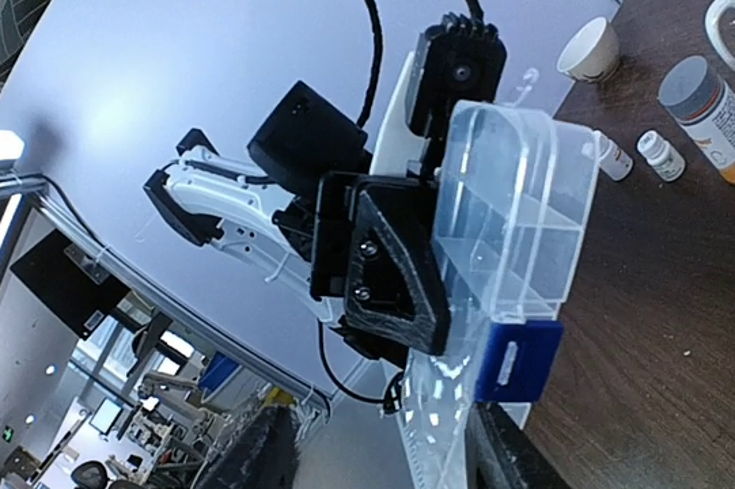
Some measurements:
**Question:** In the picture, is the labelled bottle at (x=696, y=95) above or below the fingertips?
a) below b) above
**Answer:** b

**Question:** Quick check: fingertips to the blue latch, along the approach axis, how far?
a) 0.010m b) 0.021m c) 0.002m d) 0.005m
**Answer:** b

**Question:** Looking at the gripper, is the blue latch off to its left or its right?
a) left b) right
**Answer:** b

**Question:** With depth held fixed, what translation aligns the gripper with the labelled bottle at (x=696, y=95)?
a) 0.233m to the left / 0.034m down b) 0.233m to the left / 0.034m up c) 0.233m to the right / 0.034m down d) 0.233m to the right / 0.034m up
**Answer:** d

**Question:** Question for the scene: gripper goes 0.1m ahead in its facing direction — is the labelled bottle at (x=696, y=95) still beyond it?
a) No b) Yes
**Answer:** b

